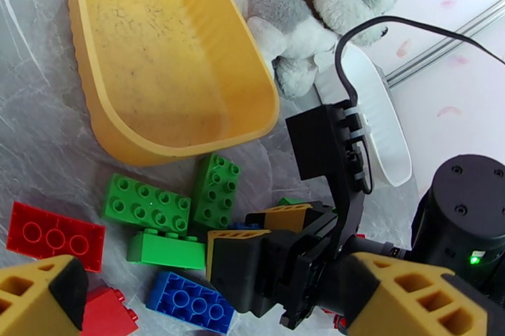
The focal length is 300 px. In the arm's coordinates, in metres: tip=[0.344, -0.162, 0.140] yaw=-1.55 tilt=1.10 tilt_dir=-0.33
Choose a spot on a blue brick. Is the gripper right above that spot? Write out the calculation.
Blue brick: pixel (179, 298)
Where the gripper would land: (113, 271)
Offset right in the picture ≈ 0.045 m
Offset up in the picture ≈ -0.017 m
Picture right, in the arm's axes = (cos(yaw), sin(yaw)) = (cos(-1.55), sin(-1.55)) = (0.021, -1.000)
Picture up, in the arm's axes = (-sin(yaw), cos(yaw)) = (1.000, 0.021)
Move = offset right × picture right + offset up × picture up = 0.045 × (0.021, -1.000) + (-0.017) × (1.000, 0.021) = (-0.016, -0.045) m
Goal = tip + move = (0.344, -0.162) + (-0.016, -0.045) = (0.328, -0.207) m
Length of the move = √((-0.016)² + (-0.045)²) = 0.048 m
Lined up (within 0.02 m)? 0.048 ≥ 0.02, so no
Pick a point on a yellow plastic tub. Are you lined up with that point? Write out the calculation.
Yellow plastic tub: pixel (179, 85)
Where the gripper would land: (113, 271)
Offset right in the picture ≈ 0.041 m
Offset up in the picture ≈ 0.173 m
Picture right, in the arm's axes = (cos(yaw), sin(yaw)) = (cos(-1.55), sin(-1.55)) = (0.021, -1.000)
Picture up, in the arm's axes = (-sin(yaw), cos(yaw)) = (1.000, 0.021)
Move = offset right × picture right + offset up × picture up = 0.041 × (0.021, -1.000) + 0.173 × (1.000, 0.021) = (0.174, -0.037) m
Goal = tip + move = (0.344, -0.162) + (0.174, -0.037) = (0.518, -0.199) m
Length of the move = √(0.174² + (-0.037)²) = 0.178 m
Lined up (within 0.02 m)? 0.178 ≥ 0.02, so no
